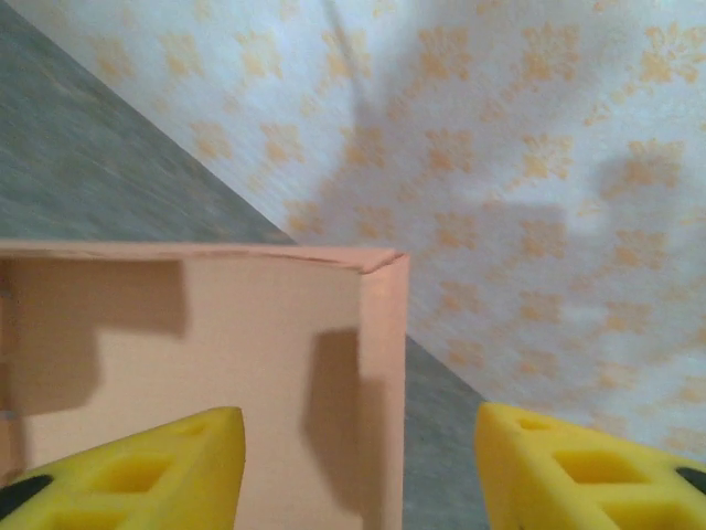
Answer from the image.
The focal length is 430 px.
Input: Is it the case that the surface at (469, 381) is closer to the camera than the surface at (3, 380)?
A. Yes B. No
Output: B. No
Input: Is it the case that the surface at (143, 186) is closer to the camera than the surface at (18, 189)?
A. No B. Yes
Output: A. No
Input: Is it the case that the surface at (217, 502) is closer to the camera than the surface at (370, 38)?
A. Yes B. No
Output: A. Yes
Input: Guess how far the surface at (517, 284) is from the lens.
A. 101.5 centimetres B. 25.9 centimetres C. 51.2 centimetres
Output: C. 51.2 centimetres
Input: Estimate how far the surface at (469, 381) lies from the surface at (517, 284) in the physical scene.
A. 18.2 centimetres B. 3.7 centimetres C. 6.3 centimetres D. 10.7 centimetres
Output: A. 18.2 centimetres
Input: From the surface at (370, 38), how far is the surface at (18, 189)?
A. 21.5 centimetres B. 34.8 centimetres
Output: B. 34.8 centimetres
